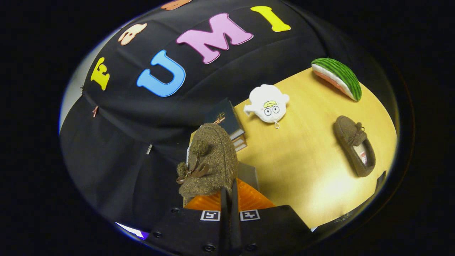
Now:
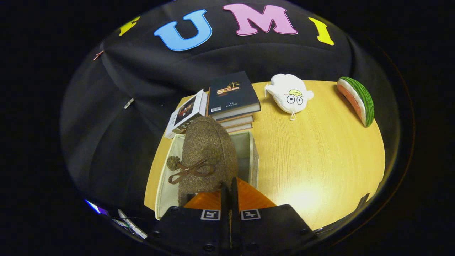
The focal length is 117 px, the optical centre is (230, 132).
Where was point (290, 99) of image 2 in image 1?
[267, 112]
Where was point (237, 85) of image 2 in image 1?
[223, 116]
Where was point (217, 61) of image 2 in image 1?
[203, 95]
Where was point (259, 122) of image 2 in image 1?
[251, 139]
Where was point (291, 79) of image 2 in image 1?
[265, 89]
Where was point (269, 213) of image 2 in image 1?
on the gripper
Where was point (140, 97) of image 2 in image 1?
[156, 141]
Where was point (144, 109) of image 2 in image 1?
[164, 150]
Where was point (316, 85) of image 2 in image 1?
[294, 80]
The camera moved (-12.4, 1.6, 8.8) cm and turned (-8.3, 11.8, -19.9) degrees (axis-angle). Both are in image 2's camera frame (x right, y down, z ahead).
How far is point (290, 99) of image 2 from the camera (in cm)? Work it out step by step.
Match in image 1: (267, 112)
Lens distortion: too large to triangulate
Depth ≈ 36.2 cm
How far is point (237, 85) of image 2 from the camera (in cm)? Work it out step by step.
Match in image 1: (223, 116)
Lens distortion: too large to triangulate
Depth ≈ 42.3 cm
